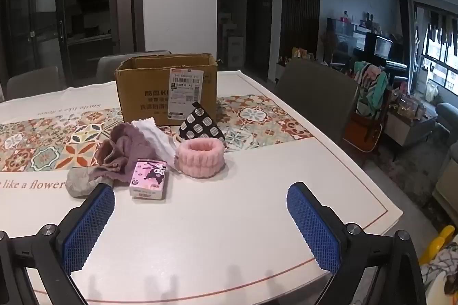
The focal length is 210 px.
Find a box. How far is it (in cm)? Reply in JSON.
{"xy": [146, 92], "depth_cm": 46.0}
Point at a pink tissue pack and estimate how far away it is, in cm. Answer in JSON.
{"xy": [148, 176], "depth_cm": 31.6}
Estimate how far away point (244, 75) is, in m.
0.880
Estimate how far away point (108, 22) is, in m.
3.112
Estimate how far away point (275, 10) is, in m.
2.415
